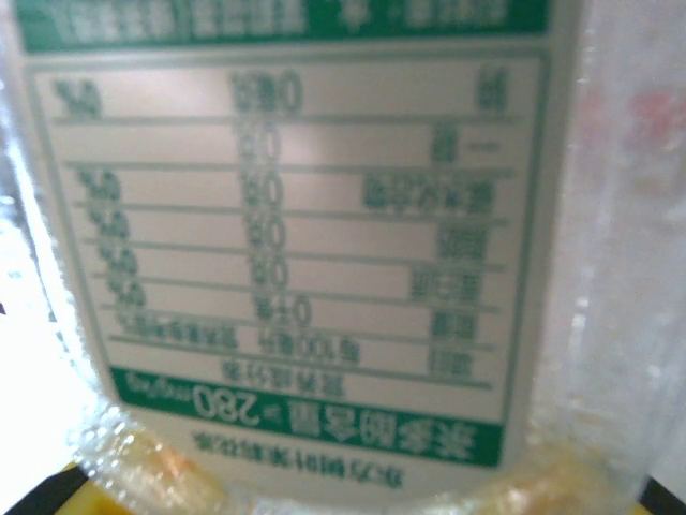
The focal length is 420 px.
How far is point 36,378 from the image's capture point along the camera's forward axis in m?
0.409
